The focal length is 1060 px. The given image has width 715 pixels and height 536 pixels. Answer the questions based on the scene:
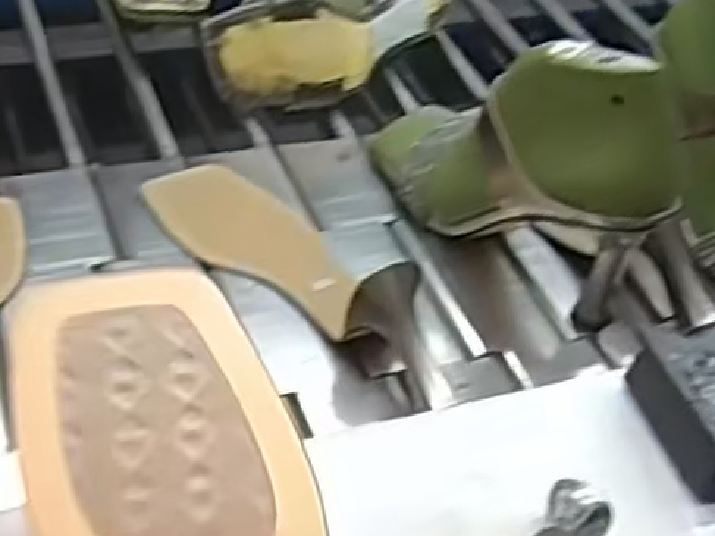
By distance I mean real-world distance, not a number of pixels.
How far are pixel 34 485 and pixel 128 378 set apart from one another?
0.136ft

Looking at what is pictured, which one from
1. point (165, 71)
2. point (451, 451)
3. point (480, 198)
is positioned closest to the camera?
point (451, 451)

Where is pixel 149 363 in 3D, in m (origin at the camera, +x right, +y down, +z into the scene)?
(-0.063, 0.029, 0.317)

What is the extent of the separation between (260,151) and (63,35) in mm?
445

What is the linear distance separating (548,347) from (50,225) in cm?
32.1

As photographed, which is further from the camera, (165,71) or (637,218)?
(165,71)

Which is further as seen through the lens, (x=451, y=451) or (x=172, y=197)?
(x=172, y=197)

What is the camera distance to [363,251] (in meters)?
0.67

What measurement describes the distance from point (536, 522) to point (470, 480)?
0.05 metres

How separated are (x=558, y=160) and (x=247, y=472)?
1.125 ft

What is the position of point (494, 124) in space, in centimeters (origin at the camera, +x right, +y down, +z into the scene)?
(7.8, -8.3, 62.1)

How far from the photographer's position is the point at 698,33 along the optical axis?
692mm

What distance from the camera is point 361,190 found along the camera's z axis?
720 millimetres

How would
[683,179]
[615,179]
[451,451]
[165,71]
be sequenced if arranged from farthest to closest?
[165,71]
[683,179]
[615,179]
[451,451]

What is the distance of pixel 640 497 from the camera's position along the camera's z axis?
1.561ft

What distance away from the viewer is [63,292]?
0.33m

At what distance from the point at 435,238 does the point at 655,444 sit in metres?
0.23

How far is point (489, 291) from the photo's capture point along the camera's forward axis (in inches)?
27.18

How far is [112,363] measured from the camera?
1.034 ft

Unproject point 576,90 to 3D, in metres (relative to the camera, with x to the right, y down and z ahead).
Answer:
(0.116, -0.094, 0.578)

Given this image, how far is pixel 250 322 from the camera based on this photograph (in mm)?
605

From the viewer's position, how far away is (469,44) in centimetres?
95.2

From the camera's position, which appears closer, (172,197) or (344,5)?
(172,197)
